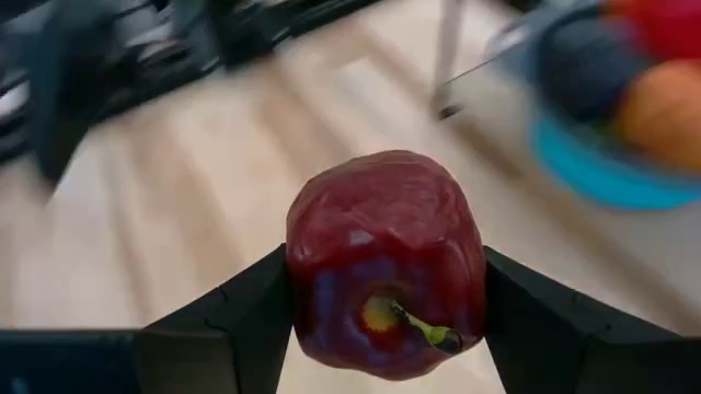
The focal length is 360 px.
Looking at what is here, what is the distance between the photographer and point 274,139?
16.72 inches

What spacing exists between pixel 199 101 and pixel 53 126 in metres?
0.331

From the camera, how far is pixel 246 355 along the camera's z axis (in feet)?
0.214

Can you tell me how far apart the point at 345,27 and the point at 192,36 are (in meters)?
0.227

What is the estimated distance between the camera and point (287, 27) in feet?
1.700

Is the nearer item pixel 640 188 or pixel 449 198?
pixel 449 198

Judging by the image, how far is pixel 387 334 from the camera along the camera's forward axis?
8.4cm

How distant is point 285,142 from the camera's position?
1.380ft

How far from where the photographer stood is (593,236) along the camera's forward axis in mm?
321

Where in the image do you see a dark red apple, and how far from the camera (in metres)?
(386,268), 0.079 metres

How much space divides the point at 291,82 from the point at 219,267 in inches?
10.42

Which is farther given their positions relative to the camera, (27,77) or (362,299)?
(27,77)

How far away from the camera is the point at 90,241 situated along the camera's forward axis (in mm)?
373

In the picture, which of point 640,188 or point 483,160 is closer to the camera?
point 640,188

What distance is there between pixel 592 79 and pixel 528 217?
0.454 feet

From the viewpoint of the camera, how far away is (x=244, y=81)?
1.608 feet

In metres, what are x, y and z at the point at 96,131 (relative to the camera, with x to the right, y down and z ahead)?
(-0.334, -0.089, 0.465)

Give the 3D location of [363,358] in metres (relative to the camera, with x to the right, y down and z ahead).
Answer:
(0.003, 0.038, 0.085)
